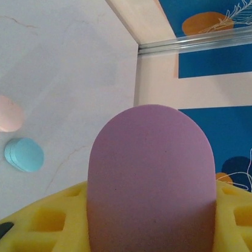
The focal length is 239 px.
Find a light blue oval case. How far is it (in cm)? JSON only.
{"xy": [24, 155], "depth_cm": 34.2}
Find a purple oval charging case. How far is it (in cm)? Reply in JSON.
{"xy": [151, 173], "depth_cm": 7.2}
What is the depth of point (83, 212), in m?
0.07
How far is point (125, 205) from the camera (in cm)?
7.0
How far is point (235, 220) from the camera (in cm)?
6.9
